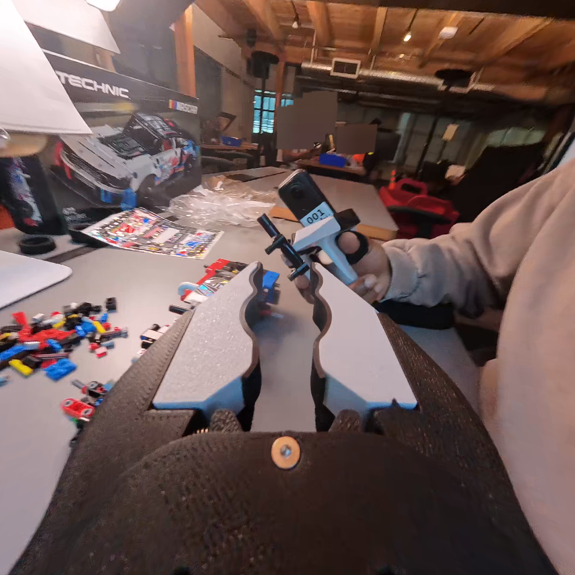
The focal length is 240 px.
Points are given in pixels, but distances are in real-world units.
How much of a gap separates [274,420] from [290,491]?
175mm

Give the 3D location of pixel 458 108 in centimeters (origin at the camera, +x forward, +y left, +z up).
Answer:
(488.8, -346.2, 363.2)

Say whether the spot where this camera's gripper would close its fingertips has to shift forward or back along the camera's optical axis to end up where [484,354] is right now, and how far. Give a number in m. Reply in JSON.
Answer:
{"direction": "forward", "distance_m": 0.173}

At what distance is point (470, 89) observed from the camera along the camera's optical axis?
4.73 meters

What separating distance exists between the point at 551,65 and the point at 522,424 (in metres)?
7.03

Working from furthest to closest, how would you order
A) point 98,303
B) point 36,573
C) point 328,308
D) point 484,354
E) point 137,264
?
1. point 137,264
2. point 484,354
3. point 98,303
4. point 328,308
5. point 36,573

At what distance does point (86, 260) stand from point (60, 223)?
0.13m

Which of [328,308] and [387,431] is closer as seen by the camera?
[387,431]

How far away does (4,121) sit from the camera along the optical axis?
0.27 metres

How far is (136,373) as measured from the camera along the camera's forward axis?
0.07 metres

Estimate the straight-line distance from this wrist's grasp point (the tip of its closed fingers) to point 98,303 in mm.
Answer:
274

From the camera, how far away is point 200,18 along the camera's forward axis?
4.48 metres

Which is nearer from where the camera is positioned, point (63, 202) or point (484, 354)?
point (484, 354)

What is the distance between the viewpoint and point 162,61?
3451mm

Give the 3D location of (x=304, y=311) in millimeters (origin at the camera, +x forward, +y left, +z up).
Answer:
(343, -24, -33)

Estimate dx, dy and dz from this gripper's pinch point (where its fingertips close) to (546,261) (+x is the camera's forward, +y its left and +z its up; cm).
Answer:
(8.0, -25.0, 1.1)

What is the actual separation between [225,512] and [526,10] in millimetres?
4987

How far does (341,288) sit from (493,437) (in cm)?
22.7

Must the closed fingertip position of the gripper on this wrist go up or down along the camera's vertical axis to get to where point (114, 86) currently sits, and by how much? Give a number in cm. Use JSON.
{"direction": "up", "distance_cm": 34.8}

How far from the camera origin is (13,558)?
12.3cm

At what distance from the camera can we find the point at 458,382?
26.7cm

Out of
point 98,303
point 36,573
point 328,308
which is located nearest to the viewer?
point 36,573

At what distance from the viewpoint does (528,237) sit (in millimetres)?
292

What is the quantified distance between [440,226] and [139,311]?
1.10 m

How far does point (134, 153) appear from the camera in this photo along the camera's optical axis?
50.3 cm

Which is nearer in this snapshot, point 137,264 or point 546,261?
point 546,261

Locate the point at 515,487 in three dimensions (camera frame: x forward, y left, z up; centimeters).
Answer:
(17.7, -16.7, -14.7)
